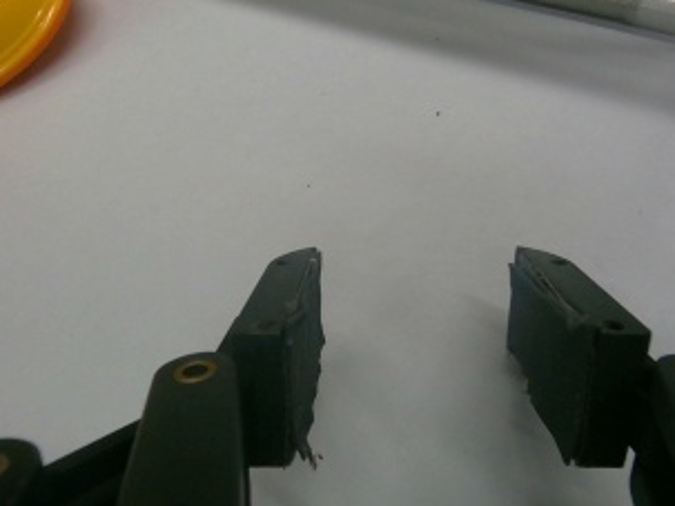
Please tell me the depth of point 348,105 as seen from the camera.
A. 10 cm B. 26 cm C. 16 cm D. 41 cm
C

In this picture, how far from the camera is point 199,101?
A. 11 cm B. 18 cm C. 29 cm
B

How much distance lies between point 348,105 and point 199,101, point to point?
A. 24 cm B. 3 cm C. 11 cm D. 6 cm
D

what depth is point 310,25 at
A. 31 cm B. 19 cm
B

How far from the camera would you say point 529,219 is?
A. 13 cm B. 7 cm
A

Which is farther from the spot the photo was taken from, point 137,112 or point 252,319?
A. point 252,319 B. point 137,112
B

